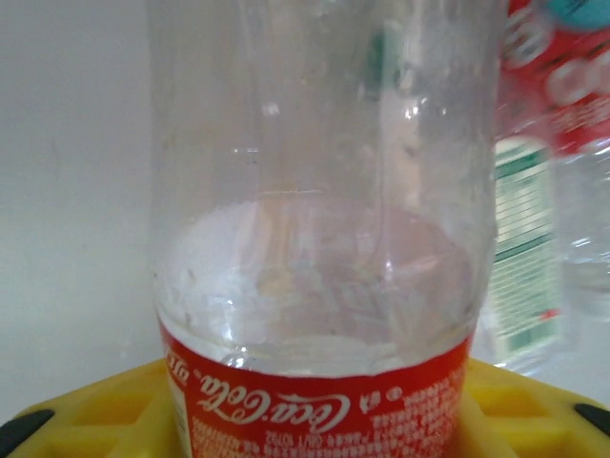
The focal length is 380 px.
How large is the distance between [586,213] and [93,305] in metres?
0.24

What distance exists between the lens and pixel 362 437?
0.05m

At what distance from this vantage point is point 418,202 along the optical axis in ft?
0.54

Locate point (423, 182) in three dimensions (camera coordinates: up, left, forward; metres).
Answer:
(0.020, -0.052, 0.166)

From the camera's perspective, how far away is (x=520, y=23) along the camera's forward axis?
0.13m

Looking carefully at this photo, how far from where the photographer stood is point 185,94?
0.469 feet

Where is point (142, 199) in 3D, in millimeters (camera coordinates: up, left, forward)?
(11, 64, 147)

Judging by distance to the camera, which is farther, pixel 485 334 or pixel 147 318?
pixel 147 318

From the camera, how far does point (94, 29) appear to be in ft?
0.43

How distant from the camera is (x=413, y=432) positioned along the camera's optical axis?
5.3cm

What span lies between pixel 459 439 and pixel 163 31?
15.2 cm

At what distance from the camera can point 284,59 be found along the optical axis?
14.9 cm

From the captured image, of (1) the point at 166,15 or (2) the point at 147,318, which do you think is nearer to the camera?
(1) the point at 166,15

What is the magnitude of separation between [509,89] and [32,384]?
22.0 cm

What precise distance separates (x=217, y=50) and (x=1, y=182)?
0.09 m

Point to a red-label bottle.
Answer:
(315, 239)

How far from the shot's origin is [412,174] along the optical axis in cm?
16.4

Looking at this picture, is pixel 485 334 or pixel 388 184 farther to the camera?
pixel 388 184
